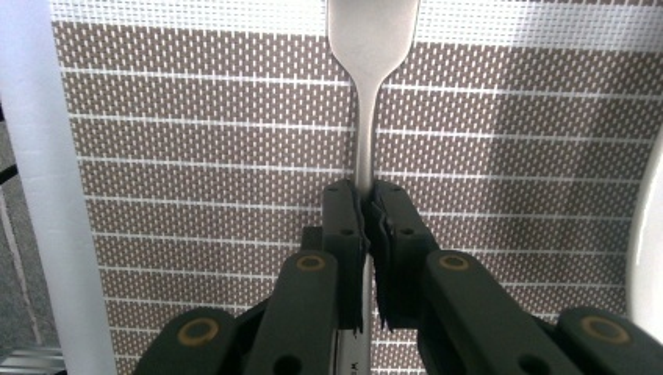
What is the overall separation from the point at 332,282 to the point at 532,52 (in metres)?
0.085

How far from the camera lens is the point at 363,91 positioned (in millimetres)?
96

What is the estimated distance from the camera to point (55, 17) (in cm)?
9.1

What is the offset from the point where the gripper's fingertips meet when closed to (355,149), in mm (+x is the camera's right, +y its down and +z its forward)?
(-1, -18, -10)

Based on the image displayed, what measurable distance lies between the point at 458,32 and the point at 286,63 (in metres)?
0.048

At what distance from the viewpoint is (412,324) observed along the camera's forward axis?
7.9 centimetres

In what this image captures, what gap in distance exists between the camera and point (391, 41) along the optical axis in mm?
92

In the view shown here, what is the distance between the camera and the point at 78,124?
100 millimetres

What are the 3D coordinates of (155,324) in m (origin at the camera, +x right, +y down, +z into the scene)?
(-0.065, 0.051, 0.124)

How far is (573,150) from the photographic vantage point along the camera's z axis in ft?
0.342

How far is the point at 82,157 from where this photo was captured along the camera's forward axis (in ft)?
0.341

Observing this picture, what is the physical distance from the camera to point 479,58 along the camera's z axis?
9.5 centimetres

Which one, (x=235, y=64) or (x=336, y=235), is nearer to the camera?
(x=336, y=235)

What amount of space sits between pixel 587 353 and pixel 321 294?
0.042 metres

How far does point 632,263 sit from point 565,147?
0.130 ft

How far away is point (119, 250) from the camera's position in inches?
4.52

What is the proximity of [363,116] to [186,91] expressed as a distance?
51mm

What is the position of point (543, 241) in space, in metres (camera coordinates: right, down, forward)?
(0.072, 0.018, 0.114)

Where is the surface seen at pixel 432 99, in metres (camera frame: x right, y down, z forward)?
(0.030, -0.026, 0.099)

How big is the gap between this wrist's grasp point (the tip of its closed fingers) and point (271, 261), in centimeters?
3.5

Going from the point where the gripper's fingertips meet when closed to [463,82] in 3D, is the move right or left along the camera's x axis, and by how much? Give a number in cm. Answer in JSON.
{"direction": "right", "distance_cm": 2.9}

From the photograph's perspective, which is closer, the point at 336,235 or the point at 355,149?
the point at 336,235

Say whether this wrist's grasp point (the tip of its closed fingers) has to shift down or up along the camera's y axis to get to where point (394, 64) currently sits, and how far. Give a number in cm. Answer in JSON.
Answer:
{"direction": "up", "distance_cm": 4.0}

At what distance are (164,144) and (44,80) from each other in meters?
0.036
